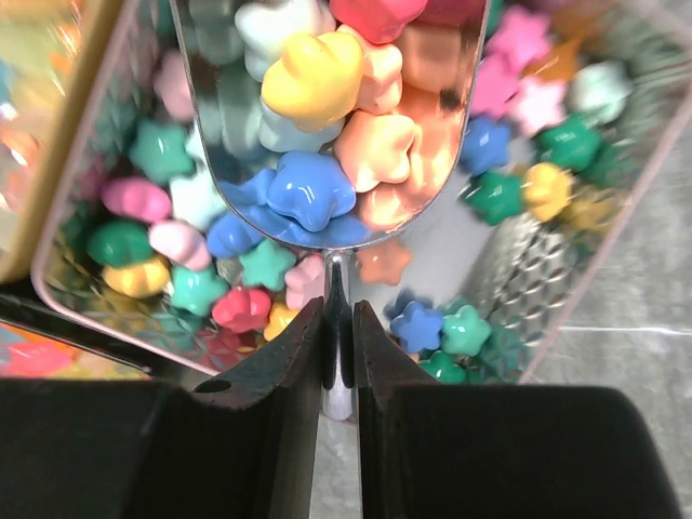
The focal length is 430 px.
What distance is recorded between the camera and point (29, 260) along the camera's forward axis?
0.428 ft

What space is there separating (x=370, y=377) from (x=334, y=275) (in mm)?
47

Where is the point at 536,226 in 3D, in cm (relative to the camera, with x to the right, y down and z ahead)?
(8.0, -1.4, 18.7)

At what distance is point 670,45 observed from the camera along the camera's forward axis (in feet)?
0.463

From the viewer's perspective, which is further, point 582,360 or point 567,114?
point 582,360

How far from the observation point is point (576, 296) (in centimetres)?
15.4

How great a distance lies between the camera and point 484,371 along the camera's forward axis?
18.4cm

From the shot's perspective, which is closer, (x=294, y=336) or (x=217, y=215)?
(x=294, y=336)

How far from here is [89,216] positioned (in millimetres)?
153

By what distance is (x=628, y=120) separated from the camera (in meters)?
0.165

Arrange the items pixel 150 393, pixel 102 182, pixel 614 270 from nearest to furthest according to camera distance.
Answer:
pixel 150 393 < pixel 102 182 < pixel 614 270

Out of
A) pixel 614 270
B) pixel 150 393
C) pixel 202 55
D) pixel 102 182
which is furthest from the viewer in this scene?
pixel 614 270

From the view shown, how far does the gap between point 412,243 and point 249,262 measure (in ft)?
0.233

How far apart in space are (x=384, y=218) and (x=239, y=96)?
0.048 m

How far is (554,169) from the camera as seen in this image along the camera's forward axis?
17.3cm

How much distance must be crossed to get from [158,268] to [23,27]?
0.311 ft

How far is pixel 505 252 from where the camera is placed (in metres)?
0.192

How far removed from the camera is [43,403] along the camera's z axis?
0.108ft

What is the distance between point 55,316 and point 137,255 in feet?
0.112

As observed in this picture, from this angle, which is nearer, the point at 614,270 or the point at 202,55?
the point at 202,55

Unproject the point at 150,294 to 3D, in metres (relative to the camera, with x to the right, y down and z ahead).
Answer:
(-0.081, 0.014, 0.168)

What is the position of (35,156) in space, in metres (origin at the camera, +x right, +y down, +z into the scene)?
(-0.118, -0.038, 0.155)

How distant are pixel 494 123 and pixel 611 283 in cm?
10.5
